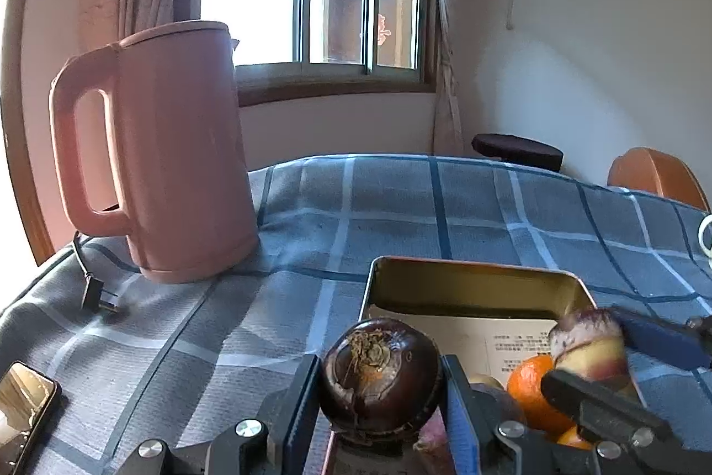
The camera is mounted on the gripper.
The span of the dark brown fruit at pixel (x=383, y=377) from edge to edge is 4.0 cm.
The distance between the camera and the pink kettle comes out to 25.8 cm.
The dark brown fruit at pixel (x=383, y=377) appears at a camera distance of 10.1 cm.
